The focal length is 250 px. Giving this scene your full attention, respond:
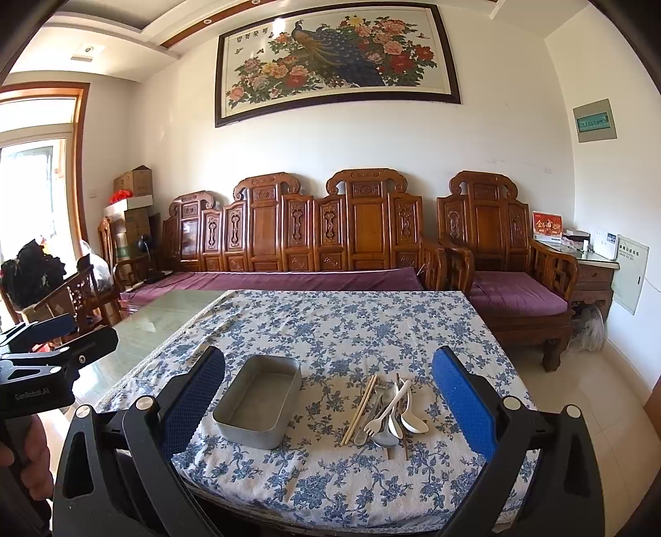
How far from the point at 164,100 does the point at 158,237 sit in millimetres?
1363

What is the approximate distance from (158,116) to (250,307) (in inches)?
88.59

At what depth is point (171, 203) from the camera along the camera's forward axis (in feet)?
6.110

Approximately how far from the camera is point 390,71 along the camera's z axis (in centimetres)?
126.1

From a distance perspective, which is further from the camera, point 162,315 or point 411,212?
point 411,212

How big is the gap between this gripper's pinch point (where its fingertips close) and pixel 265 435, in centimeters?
31.1

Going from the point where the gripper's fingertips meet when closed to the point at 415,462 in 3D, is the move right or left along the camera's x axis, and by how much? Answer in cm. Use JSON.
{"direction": "right", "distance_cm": 13.4}

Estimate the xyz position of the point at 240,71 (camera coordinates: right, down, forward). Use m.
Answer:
(-0.699, -1.634, 1.412)

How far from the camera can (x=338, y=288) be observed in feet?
4.382

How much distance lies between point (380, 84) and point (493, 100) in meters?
0.831

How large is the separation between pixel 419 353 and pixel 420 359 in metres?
0.026

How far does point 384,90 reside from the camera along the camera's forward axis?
1.326m

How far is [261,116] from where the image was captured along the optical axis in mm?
1546

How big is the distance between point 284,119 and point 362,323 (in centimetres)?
153.4

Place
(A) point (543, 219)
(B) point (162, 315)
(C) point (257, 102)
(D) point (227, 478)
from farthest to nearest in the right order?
1. (C) point (257, 102)
2. (A) point (543, 219)
3. (B) point (162, 315)
4. (D) point (227, 478)

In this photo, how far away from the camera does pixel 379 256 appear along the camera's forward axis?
5.166 ft

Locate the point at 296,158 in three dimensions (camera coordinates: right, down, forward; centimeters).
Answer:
(-22.8, -83.1, 161.1)

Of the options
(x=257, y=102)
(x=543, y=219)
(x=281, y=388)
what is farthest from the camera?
(x=257, y=102)

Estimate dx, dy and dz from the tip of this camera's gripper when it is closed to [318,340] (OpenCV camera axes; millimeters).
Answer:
(-30, 131, 552)

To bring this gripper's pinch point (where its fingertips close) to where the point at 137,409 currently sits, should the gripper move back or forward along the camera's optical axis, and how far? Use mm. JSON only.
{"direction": "back", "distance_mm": 71}

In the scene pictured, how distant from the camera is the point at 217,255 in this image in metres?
1.811

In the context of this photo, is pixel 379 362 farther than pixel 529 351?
No

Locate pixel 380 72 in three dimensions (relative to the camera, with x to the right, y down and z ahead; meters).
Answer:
(0.350, -1.398, 1.277)

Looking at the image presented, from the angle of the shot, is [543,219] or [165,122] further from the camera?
[165,122]

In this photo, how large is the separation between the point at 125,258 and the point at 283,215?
139.3 cm

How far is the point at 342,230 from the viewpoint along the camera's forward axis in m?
1.608

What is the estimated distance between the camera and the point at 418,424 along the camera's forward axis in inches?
14.28
